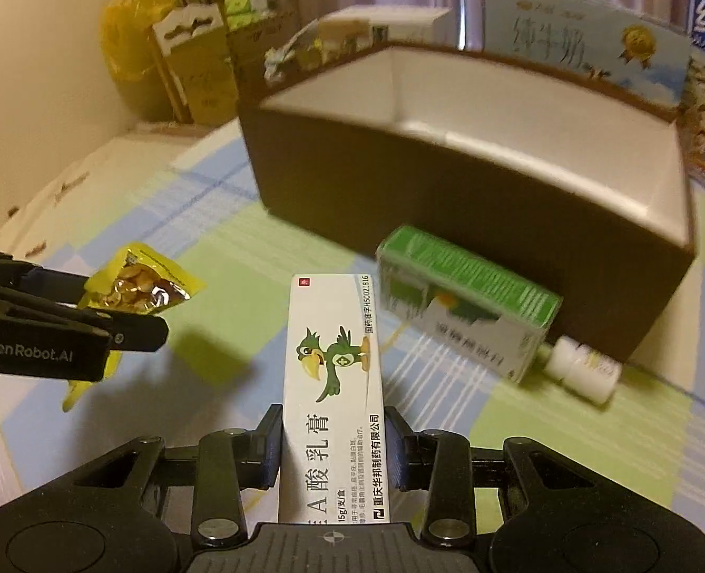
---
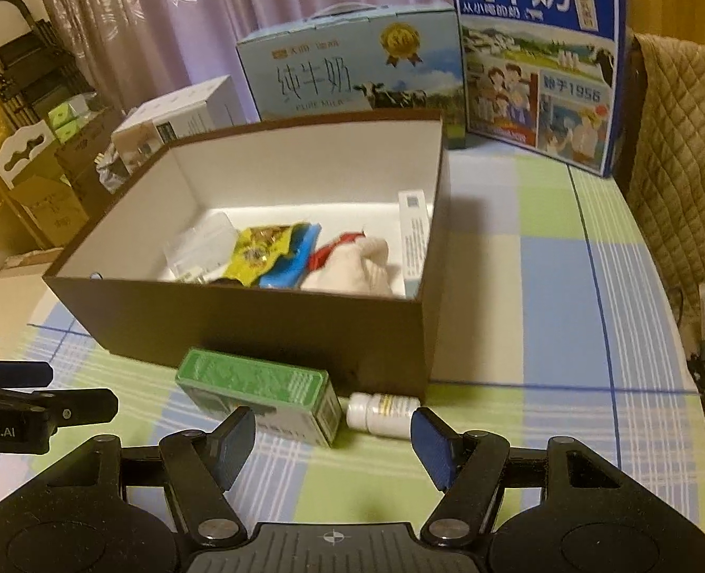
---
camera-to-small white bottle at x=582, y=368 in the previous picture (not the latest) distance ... 20.7 cm
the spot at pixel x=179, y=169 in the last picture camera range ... 46.6 cm
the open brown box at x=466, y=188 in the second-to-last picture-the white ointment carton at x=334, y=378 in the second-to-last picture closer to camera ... the white ointment carton
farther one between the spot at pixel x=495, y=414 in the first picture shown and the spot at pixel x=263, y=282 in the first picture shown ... the spot at pixel x=263, y=282 in the first picture shown
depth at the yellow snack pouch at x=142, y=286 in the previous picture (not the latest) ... 19.2 cm
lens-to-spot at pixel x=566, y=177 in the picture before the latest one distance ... 38.1 cm
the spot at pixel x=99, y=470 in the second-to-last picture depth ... 6.7 cm
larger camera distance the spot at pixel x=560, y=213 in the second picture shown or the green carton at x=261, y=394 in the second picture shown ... the spot at pixel x=560, y=213 in the second picture shown
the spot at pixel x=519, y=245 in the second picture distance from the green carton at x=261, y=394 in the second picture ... 28.2 cm
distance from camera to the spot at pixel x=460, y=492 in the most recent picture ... 6.7 cm
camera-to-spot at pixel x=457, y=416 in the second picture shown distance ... 26.3 cm
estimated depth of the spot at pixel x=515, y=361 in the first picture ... 21.7 cm
